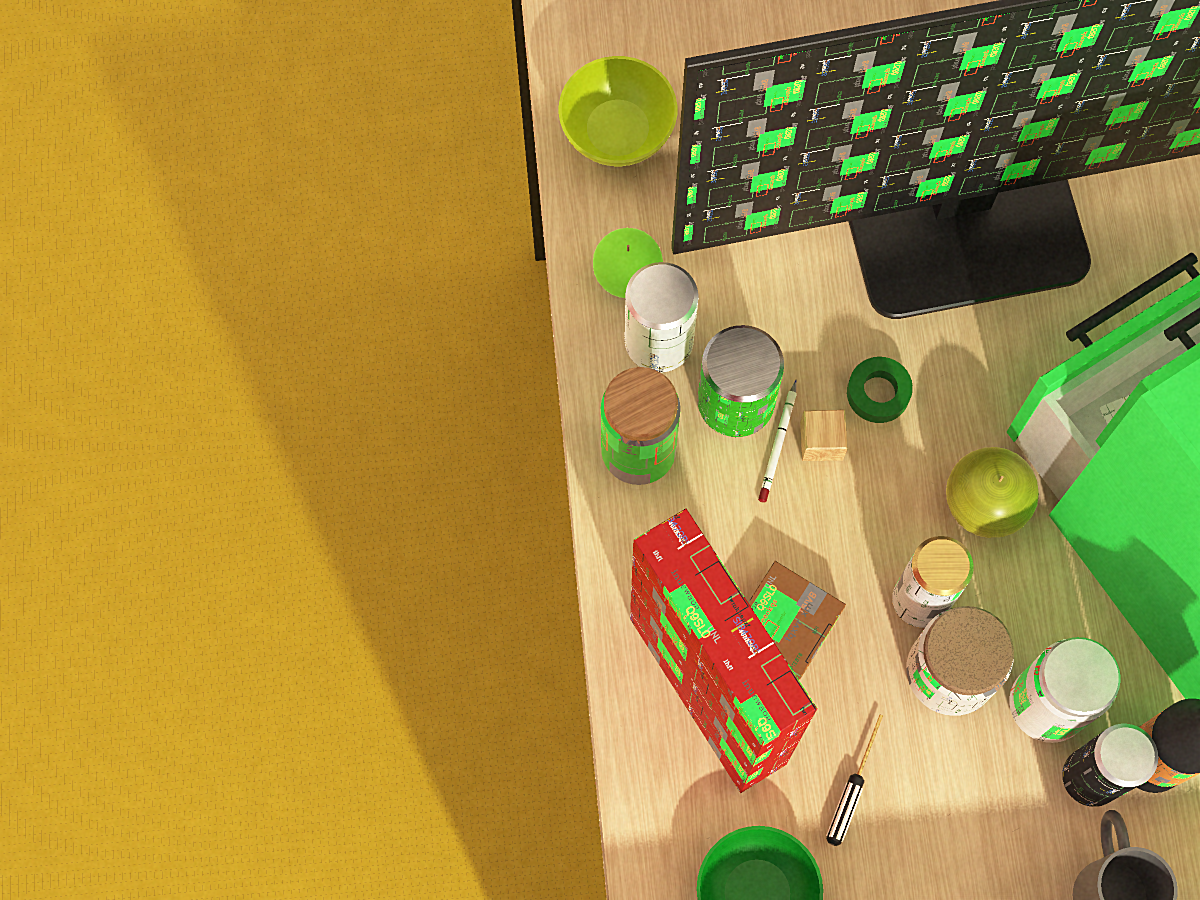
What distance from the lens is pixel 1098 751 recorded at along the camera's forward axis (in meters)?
1.665

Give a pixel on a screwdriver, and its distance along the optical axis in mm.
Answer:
[849, 799], 1772 mm

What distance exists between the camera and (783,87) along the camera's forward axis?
5.207ft

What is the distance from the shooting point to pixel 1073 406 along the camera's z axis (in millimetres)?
1845

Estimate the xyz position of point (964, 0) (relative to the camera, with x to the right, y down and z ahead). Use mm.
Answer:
(371, -457, 2029)

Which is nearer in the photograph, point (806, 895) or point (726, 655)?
point (726, 655)

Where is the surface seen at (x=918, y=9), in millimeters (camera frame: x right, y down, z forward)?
(323, -447, 2026)

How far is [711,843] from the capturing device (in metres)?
1.775

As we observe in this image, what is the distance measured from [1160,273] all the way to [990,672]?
1.362 feet

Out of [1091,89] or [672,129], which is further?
[672,129]

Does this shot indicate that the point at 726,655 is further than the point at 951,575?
No

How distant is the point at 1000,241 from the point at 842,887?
63.9cm

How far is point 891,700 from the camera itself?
1.813 metres

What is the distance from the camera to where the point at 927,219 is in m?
1.945

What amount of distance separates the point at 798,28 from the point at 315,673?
1156 millimetres

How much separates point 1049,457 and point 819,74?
0.456 meters

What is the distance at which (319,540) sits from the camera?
275.6cm

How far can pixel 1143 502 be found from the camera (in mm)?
1650
